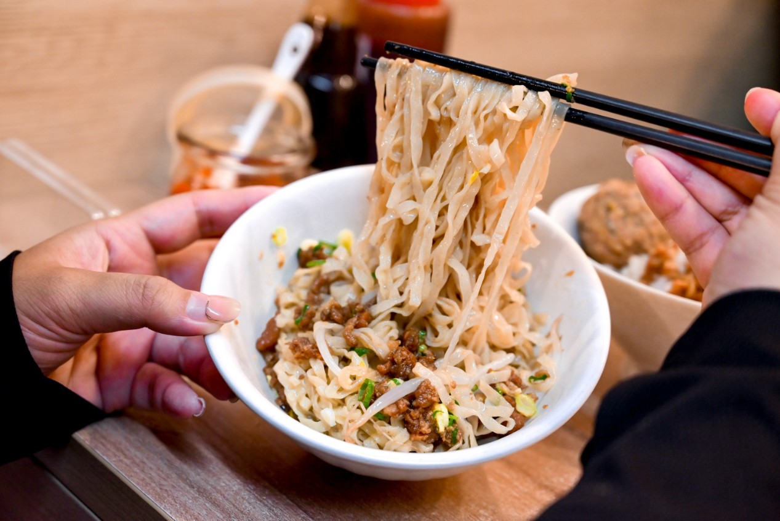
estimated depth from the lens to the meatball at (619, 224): 45.8 cm.
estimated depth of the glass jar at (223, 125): 58.4 cm.
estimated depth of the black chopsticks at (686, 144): 33.2 cm.
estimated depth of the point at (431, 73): 35.9 cm.
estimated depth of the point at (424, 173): 36.8 cm.
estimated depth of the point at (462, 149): 36.6 cm.
